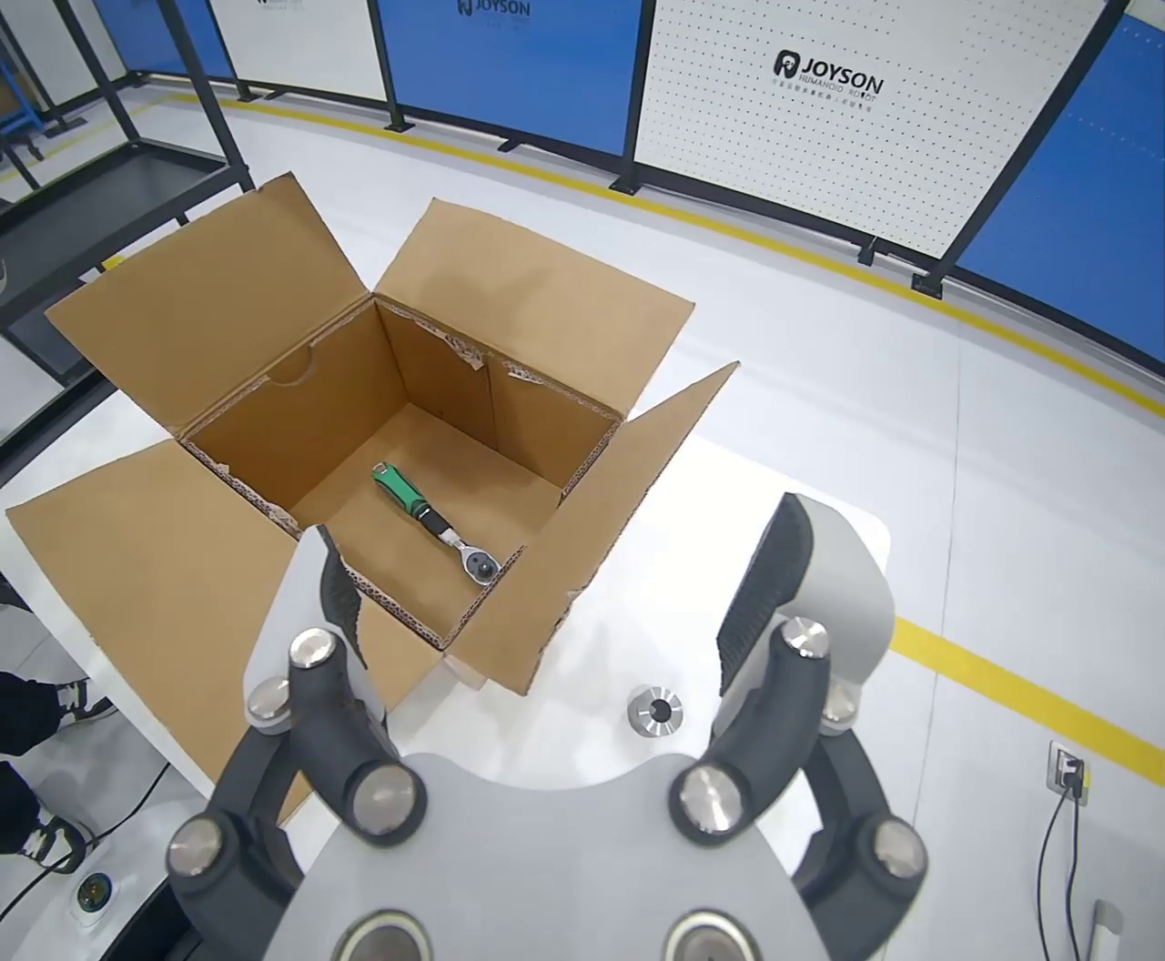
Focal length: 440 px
(1) Which object lies further away from the lens, the metal socket at <652, 713> or the ratchet wrench at <435, 520>?
Solution: ratchet wrench
(2) Width of the metal socket at <652, 713> please. Report lengths in cm.
Solution: 5.2
(3) How far away from the viewer does the cardboard box at <166, 545> sit (cm)?
Solution: 28.9
